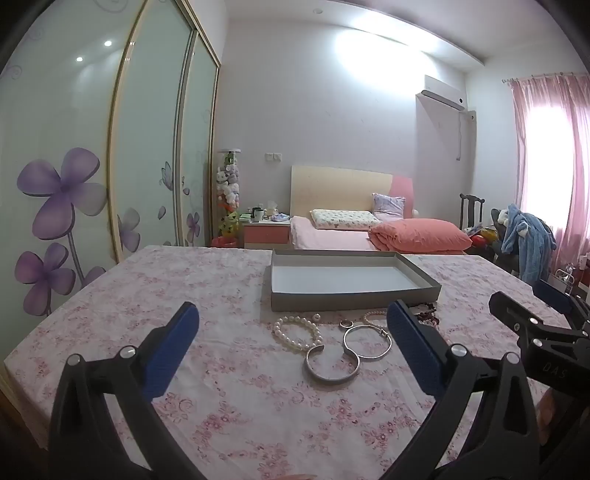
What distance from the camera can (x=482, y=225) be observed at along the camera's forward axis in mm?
2049

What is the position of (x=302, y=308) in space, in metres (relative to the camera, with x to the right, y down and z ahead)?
(0.014, 0.108, 0.352)

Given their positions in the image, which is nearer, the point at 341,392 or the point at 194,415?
the point at 194,415

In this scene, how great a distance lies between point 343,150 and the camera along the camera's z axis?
236.4 cm

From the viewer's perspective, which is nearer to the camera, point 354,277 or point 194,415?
point 194,415

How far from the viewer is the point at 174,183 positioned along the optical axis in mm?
1484

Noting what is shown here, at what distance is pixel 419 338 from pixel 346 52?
306.3cm

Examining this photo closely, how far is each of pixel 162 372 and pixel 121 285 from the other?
42.9 cm

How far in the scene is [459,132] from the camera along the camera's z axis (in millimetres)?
2348

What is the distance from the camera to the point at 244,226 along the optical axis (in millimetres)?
2172

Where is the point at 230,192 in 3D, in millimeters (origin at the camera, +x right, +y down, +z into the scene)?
(-640, -488, 2192)

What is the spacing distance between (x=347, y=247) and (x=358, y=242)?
0.569ft

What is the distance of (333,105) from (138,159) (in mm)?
2090

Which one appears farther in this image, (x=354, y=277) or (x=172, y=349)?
(x=354, y=277)

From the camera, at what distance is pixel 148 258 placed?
50.8cm

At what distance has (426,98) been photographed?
2198 millimetres

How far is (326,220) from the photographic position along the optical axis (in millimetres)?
2057

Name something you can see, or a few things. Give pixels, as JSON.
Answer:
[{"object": "white pearl bracelet", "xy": [297, 332]}]
